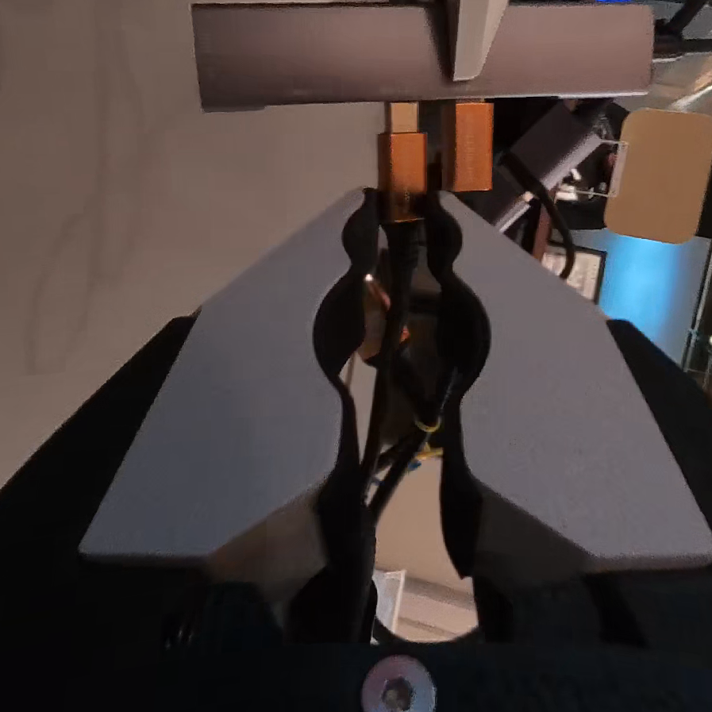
Judging by eye, the hub @ (327, 53) is thirteen centimetres from the camera.
The image puts the spot at (597, 40) at a depth of thirteen centimetres.
In this photo, of the spot at (388, 200) and the spot at (456, 344), the one closer to the camera is the spot at (456, 344).
From the hub @ (327, 53) to the spot at (176, 531) it is ten centimetres.
The spot at (176, 531) sits seven centimetres from the camera.
The spot at (170, 557) lies at roughly seven centimetres from the camera.
